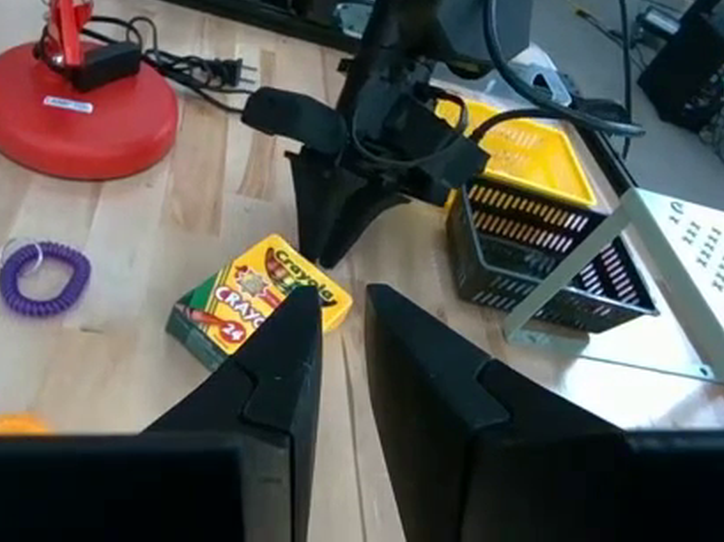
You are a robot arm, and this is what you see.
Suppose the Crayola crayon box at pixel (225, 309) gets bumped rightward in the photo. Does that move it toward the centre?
yes
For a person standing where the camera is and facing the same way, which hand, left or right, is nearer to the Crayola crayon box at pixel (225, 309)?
left
